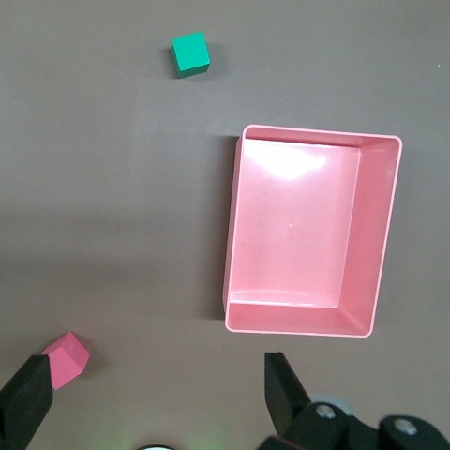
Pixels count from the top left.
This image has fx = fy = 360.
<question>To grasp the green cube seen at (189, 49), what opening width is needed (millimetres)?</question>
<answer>51 mm</answer>
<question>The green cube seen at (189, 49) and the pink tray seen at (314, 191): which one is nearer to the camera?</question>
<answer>the green cube</answer>
